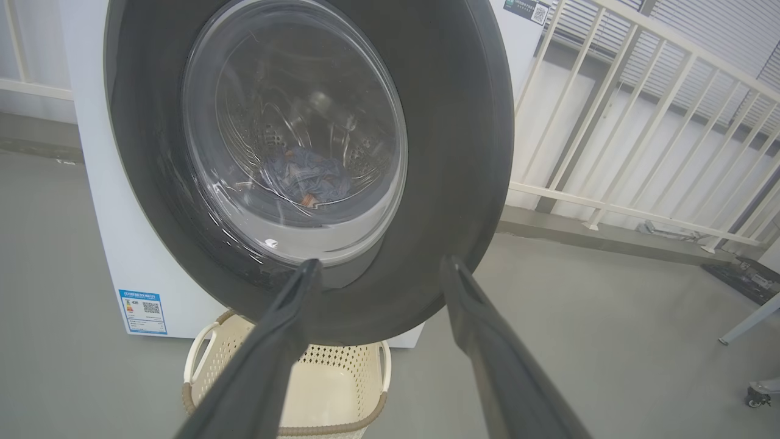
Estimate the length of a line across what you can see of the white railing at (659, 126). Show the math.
Real size ≈ 88.7 cm
Edges: (620, 213), (697, 45)
Size in pixels = √((697 - 620)² + (213 - 45)²) = 185 px
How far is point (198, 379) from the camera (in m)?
0.402
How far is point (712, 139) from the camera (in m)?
1.577
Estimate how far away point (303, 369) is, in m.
0.575
